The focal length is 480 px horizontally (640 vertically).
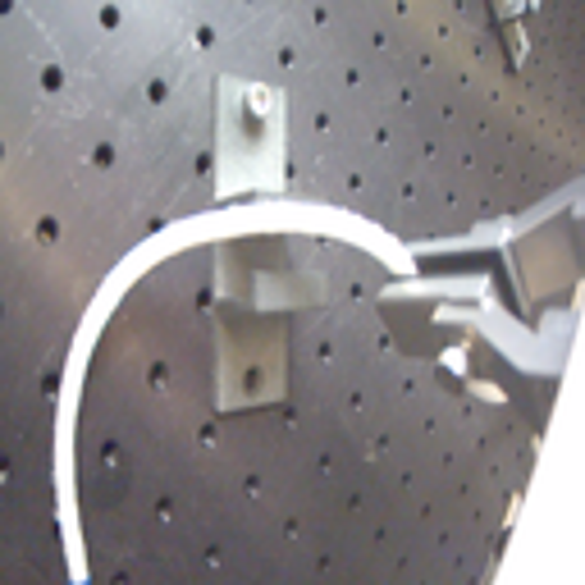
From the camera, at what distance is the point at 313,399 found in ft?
0.639

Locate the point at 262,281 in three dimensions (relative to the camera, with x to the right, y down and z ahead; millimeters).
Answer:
(-10, -3, 144)

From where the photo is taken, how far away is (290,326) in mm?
187

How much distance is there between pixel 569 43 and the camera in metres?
0.369

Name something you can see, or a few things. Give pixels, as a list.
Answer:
- fixture (249, 276)
- cable (162, 244)

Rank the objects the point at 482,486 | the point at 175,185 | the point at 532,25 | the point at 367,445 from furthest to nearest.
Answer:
the point at 532,25 > the point at 482,486 > the point at 367,445 > the point at 175,185

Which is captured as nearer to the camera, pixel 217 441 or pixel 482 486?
pixel 217 441

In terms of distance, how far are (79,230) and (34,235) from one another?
15 millimetres

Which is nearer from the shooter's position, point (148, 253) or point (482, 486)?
point (148, 253)

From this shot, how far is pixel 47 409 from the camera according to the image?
5.23 inches

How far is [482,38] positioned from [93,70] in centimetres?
23.7

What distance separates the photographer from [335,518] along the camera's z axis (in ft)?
0.669

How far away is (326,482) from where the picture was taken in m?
0.200

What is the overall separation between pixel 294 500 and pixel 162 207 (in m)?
0.102

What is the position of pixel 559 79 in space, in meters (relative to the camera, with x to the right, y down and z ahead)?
(0.223, -0.138, 0.352)

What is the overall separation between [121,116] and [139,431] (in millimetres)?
78

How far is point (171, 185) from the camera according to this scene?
15.7 cm

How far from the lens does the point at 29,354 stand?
129 millimetres
